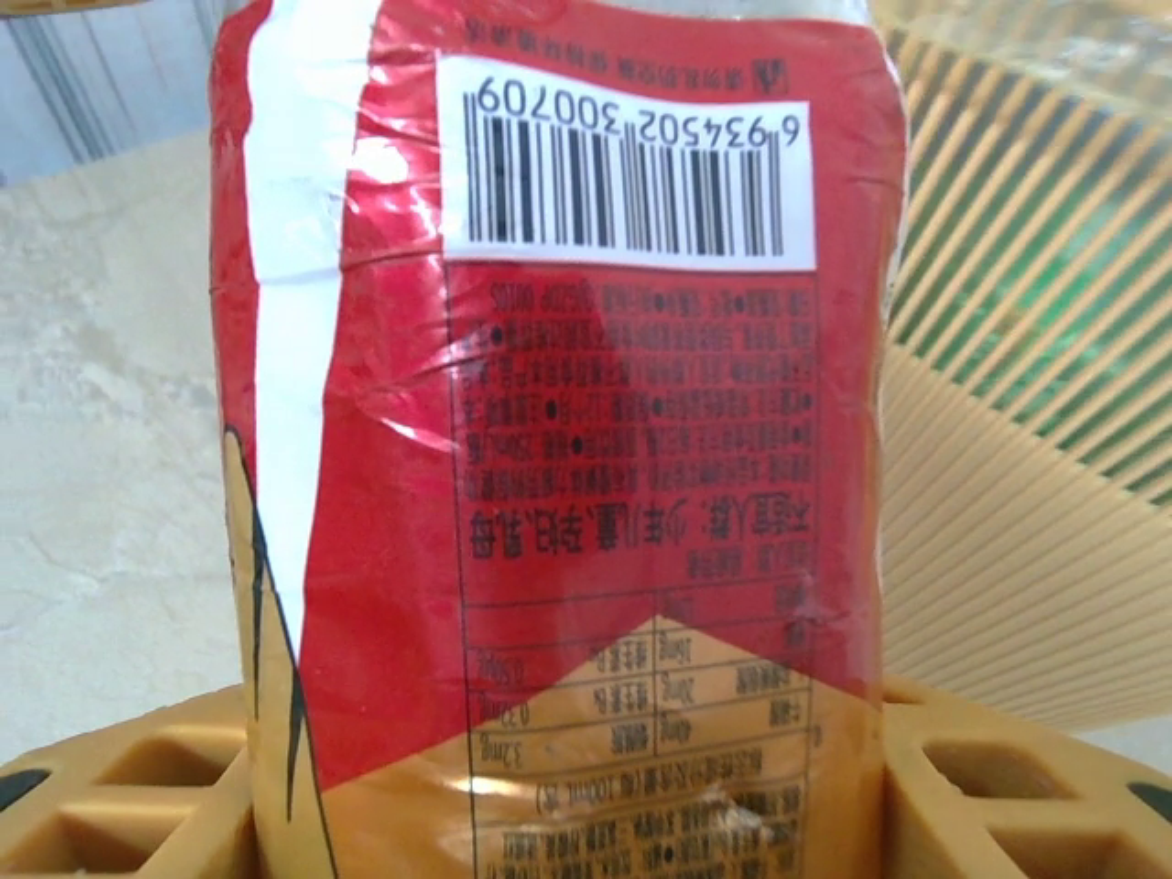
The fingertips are 23 cm off the table.
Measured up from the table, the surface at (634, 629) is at 27 cm.
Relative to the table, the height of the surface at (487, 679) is 27 cm.
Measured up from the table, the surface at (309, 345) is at 28 cm.
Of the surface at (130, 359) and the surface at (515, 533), the surface at (515, 533) is higher.
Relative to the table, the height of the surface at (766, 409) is 28 cm.
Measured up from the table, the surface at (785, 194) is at 29 cm.
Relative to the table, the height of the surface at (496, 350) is 28 cm.
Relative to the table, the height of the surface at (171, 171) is 0 cm.
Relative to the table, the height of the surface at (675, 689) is 27 cm.
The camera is 32 cm above the table.
